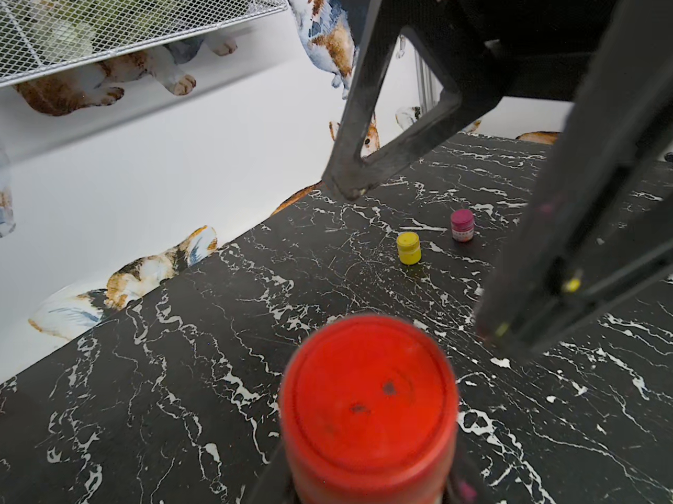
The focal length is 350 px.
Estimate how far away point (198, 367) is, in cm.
44.1
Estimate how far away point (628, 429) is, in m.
0.303
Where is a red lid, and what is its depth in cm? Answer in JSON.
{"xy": [368, 396], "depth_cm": 5.9}
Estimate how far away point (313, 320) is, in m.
0.466
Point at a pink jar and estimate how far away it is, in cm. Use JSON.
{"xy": [462, 219], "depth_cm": 52.5}
